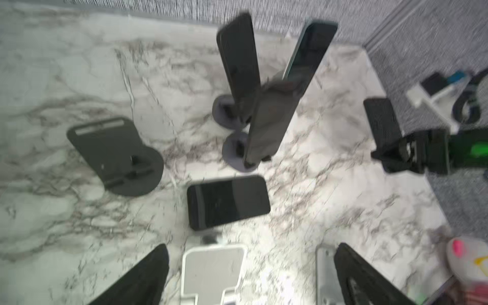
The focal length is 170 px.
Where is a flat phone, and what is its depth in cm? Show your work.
Location: (227, 202)
Opposite edges: (188, 209), (267, 190)
Apparent span = √((267 − 188)² + (209 − 190)²) = 81 px
Real span ≈ 14.6 cm
Depth = focal length × real span ÷ apparent span = 170 × 14.6 ÷ 81 = 30.6 cm
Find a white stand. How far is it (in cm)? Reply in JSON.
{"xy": [211, 269], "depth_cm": 18.1}
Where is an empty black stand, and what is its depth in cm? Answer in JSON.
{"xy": [113, 156], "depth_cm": 20.5}
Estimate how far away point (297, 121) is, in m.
0.422
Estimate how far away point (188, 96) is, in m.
0.347
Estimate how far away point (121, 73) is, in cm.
31.7
